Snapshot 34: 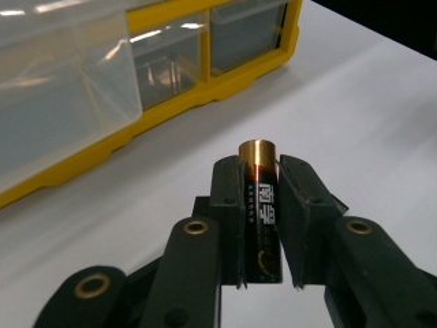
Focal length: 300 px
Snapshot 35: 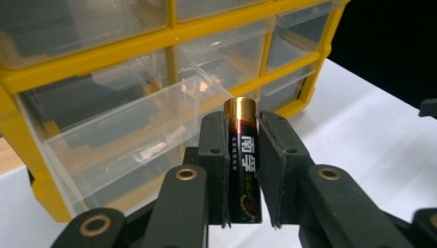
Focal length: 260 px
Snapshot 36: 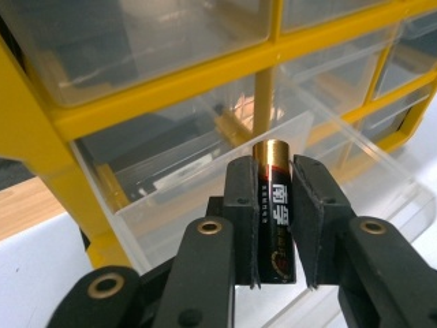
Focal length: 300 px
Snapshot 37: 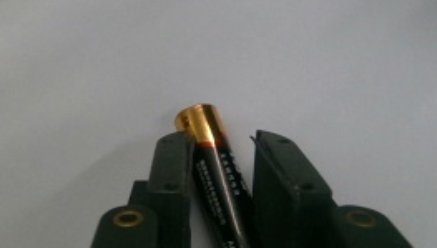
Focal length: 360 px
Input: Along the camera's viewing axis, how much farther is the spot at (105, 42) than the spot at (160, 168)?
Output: 5.2 centimetres
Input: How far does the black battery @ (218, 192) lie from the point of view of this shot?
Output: 9.0 centimetres
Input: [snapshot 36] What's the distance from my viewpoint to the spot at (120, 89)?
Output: 13.7 centimetres
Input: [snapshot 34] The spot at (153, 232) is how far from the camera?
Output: 24.2 centimetres
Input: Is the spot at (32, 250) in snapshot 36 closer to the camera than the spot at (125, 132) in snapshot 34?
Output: No
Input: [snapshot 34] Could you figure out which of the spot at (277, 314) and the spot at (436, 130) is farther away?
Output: The spot at (436, 130)
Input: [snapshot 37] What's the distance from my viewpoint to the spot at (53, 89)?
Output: 11.8 centimetres
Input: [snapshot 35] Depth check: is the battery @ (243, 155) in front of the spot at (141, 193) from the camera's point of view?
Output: Yes
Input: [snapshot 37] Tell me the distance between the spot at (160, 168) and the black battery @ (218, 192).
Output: 2.0 centimetres
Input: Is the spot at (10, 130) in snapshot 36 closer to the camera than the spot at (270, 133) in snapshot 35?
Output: No
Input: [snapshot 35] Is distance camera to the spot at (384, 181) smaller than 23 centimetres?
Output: No
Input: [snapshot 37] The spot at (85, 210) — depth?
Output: 10.2 centimetres
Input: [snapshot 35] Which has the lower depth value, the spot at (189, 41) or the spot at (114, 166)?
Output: The spot at (114, 166)
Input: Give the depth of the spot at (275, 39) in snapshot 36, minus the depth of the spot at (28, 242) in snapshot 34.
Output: -7.1 centimetres
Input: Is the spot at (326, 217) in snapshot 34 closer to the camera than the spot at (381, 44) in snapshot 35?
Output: Yes
